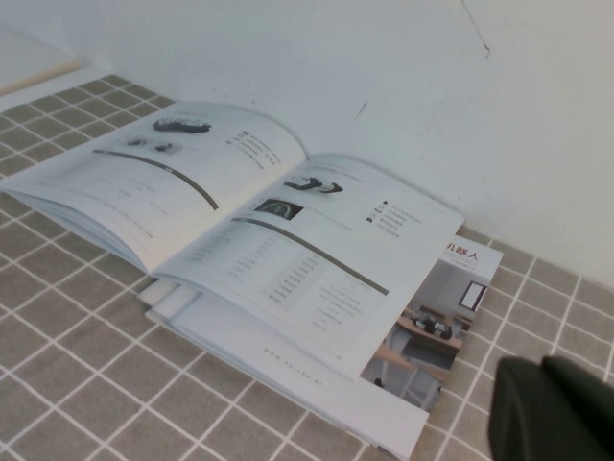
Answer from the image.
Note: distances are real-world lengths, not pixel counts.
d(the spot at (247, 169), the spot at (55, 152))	21.4 centimetres
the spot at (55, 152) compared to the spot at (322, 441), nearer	The spot at (322, 441)
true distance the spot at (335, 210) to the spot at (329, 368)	20.5 centimetres
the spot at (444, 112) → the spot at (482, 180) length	8.3 centimetres
